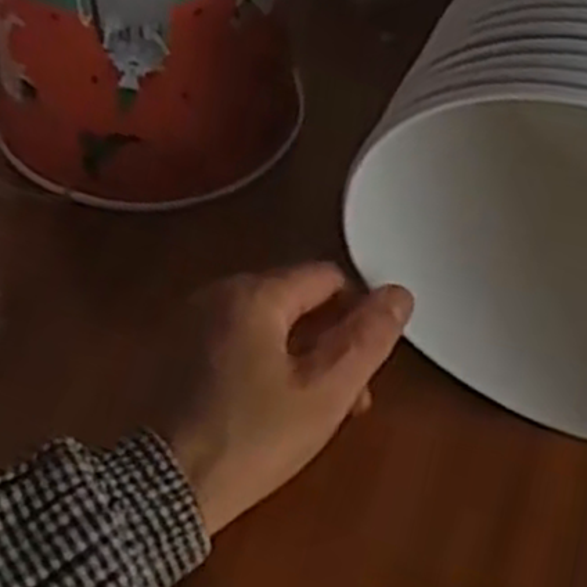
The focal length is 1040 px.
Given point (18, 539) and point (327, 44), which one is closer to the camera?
point (18, 539)

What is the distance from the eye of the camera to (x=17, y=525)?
322mm

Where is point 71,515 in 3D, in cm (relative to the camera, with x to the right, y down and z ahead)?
(-6.8, 6.8, 32.3)

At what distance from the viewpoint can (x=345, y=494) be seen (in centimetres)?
39.0

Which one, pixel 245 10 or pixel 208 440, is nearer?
pixel 208 440

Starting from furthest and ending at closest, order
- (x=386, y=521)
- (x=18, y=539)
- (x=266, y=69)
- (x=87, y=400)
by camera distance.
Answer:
1. (x=266, y=69)
2. (x=87, y=400)
3. (x=386, y=521)
4. (x=18, y=539)

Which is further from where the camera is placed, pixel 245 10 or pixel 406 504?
pixel 245 10

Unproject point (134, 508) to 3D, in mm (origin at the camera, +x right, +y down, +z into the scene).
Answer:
(-50, 67, 331)

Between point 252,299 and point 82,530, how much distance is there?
9.6 centimetres

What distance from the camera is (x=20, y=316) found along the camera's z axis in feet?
1.454

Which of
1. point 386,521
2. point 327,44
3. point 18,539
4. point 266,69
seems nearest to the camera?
point 18,539

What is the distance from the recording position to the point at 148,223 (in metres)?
0.489

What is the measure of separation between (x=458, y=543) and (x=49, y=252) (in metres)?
0.222

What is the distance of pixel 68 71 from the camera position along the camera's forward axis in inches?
17.79

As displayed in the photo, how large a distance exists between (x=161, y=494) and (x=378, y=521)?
91 mm

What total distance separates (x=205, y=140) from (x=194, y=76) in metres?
0.033

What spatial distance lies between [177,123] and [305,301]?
0.422 feet

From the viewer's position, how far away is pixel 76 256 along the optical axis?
0.473 metres

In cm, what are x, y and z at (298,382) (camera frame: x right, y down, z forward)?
(0.2, 3.0, 35.7)

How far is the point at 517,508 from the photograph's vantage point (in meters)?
0.392

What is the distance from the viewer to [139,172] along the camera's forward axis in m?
0.484

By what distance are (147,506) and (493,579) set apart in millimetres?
130

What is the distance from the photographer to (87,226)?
48.7 cm
